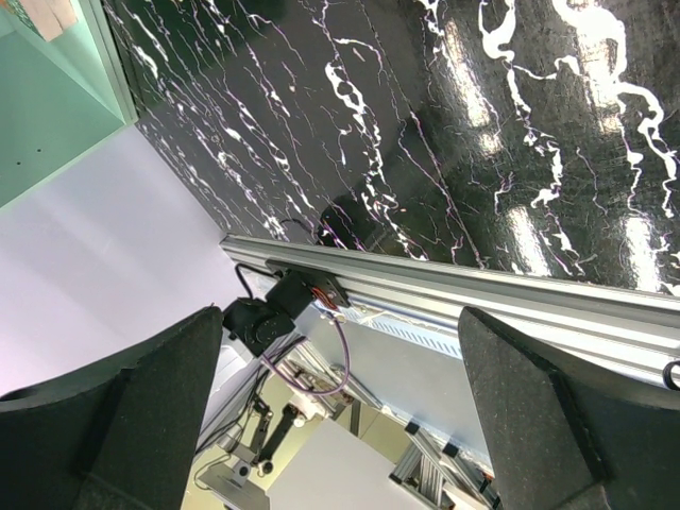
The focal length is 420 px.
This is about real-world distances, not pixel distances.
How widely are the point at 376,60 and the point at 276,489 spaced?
2.666 m

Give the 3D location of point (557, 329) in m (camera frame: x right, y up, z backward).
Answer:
(0.181, -0.060, -0.352)

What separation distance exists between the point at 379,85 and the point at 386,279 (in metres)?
0.260

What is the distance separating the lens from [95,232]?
75.8 centimetres

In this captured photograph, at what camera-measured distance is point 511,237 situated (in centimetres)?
31.0

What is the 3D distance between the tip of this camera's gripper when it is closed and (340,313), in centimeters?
55.3

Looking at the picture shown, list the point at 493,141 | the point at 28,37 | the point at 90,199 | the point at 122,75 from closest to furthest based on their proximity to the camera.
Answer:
the point at 493,141, the point at 122,75, the point at 28,37, the point at 90,199

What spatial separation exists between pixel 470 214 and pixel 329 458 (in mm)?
2611

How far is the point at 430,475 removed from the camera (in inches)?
97.49

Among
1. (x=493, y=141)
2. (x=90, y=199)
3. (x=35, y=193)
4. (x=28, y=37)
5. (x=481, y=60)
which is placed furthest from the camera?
(x=90, y=199)

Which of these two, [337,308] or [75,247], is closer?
[337,308]

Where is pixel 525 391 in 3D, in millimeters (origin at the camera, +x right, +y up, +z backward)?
(41, -30, -94)

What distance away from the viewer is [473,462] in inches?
33.28

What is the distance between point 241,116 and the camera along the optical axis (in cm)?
44.4

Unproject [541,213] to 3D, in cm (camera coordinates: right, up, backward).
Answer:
(13.1, 3.1, -27.5)

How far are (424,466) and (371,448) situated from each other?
340mm

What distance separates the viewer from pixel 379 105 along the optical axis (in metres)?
0.301

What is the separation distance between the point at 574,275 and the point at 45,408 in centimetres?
31.5

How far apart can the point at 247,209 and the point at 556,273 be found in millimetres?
462

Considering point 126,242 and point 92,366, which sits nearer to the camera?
point 92,366

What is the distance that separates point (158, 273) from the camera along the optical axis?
0.839 meters

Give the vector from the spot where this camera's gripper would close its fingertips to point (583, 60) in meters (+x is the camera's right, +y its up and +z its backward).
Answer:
(0.115, 0.113, -0.045)

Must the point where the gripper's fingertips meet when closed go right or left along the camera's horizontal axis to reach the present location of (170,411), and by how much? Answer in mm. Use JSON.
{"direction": "left", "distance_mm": 43}

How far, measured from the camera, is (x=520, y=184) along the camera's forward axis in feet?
0.886

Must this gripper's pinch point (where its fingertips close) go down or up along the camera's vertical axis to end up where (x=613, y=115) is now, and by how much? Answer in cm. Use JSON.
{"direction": "up", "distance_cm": 9.0}

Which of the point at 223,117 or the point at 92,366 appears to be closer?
the point at 92,366

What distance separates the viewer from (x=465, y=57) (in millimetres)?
232
